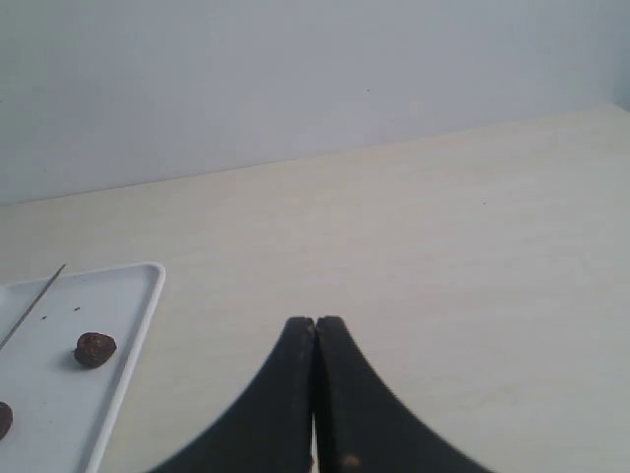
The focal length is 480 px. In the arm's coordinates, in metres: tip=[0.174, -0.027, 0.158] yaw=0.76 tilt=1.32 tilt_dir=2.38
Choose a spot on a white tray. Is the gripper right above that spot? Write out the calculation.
White tray: pixel (64, 403)
Where the gripper would land: below the image
Gap right in the image ~ -0.217 m
Gap up in the image ~ 0.137 m
Image right, in the arm's axes = (cos(yaw), sin(yaw)) = (cos(0.76), sin(0.76)) = (0.725, 0.689)
Image up, in the arm's axes = (-sin(yaw), cos(yaw)) = (-0.689, 0.725)
Move = gap right * image right + gap up * image up = -0.217 * (0.725, 0.689) + 0.137 * (-0.689, 0.725) = (-0.252, -0.050) m
Goal = tip + move = (0.174, -0.027) + (-0.252, -0.050) = (-0.078, -0.077) m
Distance to move = sqrt((-0.252)**2 + (-0.050)**2) = 0.257 m
Lined up (within 0.02 m)? 0.257 >= 0.02, so no
